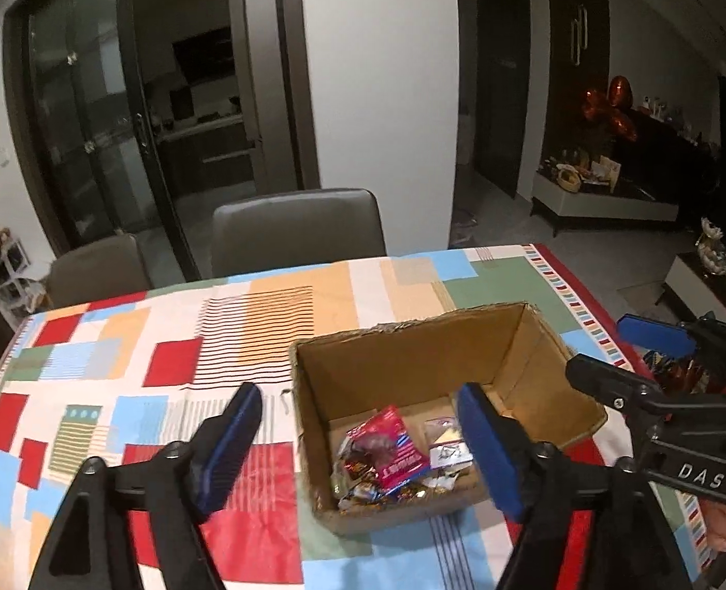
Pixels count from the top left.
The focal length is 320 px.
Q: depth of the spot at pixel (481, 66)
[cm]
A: roughly 252.7 cm
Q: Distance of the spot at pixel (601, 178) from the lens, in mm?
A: roughly 1875 mm
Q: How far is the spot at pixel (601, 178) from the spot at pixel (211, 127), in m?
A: roughly 3.512 m
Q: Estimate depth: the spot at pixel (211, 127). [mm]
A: roughly 2571 mm
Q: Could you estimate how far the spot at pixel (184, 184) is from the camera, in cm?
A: roughly 290.7 cm
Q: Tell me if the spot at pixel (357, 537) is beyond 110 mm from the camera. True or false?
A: true
